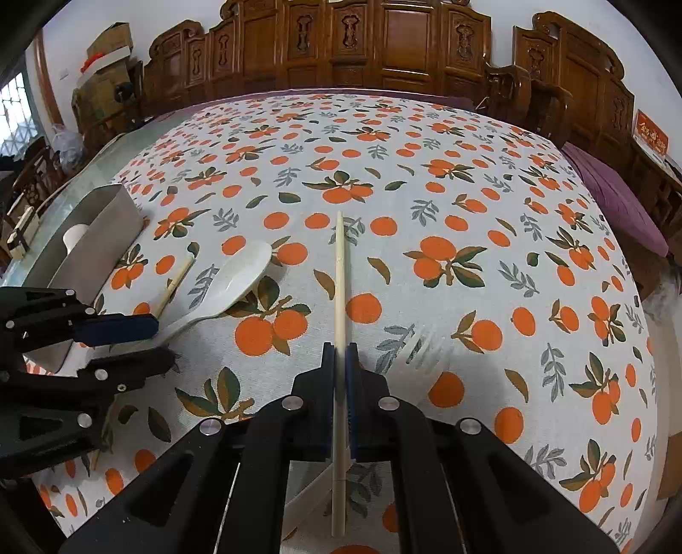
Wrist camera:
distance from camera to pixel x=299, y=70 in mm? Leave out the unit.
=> 895
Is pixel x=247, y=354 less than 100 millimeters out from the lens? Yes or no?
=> no
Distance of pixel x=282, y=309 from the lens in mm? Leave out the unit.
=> 160
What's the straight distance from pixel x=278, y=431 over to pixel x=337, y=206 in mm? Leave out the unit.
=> 185
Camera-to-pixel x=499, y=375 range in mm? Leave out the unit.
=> 126
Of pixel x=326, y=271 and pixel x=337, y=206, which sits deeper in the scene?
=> pixel x=337, y=206
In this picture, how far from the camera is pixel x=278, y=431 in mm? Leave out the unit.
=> 66
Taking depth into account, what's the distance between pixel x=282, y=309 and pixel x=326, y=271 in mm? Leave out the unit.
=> 39
